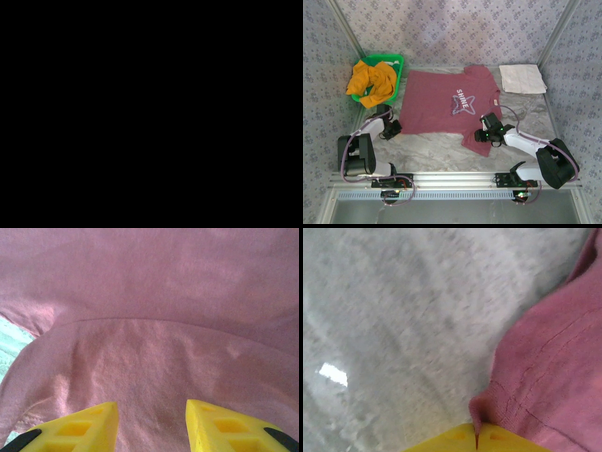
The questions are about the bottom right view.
How far from the camera would you say the point at (316,290) is, in centimetres? Round it.
Approximately 7 cm.
Quick one: depth of the maroon hem seen at (485,405), in centimetres? Round it.
Approximately 9 cm.
Can you tell how far the point at (464,409) is from the camera, in centimetres? Round it.
Approximately 9 cm.
